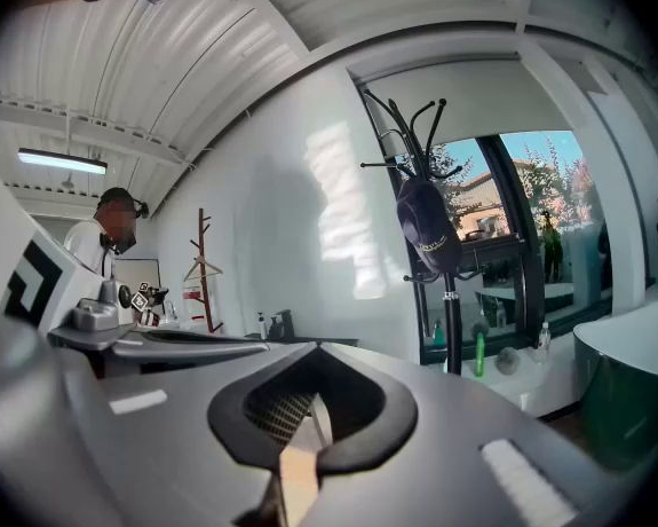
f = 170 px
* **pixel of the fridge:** Can't see any fridge.
* **further back: the spot at (282,260) or the spot at (388,257):** The spot at (282,260).
* **measured depth of the spot at (254,254):** 111.8 centimeters.
* **cap pixel:** (425,226)
